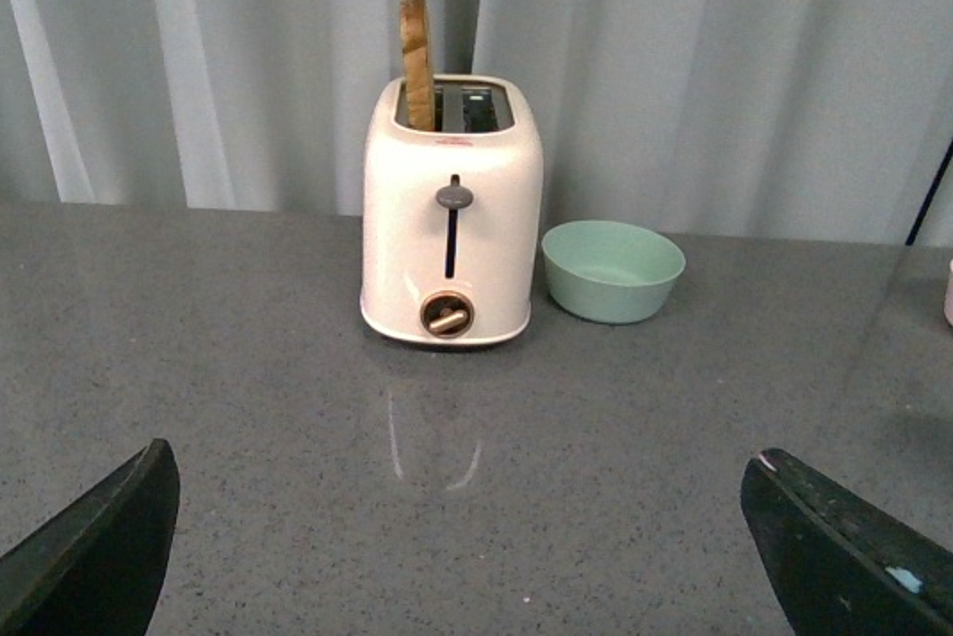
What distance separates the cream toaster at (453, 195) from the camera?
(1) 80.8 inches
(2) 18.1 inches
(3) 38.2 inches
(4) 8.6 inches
2
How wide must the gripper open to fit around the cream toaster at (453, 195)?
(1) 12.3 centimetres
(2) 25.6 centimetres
1
